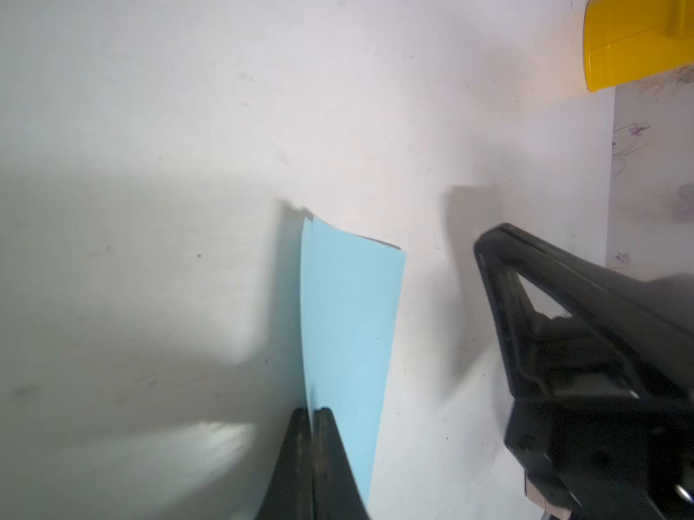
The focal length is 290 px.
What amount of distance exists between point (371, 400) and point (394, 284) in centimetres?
4.6

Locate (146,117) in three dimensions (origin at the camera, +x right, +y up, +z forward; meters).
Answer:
(-0.045, 0.030, 0.060)

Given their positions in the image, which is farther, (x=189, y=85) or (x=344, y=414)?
(x=344, y=414)

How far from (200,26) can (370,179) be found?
68 millimetres

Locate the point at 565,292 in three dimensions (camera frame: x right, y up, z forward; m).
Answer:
(0.088, -0.012, 0.130)

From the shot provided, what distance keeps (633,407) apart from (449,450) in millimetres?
89

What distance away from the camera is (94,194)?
55 millimetres

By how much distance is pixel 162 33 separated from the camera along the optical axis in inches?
2.39

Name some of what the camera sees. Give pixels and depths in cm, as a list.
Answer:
- folded light-blue paper [349,315]: 10.9 cm

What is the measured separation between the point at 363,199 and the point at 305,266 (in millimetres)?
35

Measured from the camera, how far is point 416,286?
140 millimetres

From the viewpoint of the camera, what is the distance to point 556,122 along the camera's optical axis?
0.965 ft

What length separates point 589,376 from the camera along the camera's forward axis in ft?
0.437

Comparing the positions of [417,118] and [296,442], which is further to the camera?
[417,118]

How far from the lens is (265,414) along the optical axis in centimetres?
9.0

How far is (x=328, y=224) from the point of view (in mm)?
99

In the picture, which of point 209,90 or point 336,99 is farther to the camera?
point 336,99

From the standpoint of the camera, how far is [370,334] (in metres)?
0.119
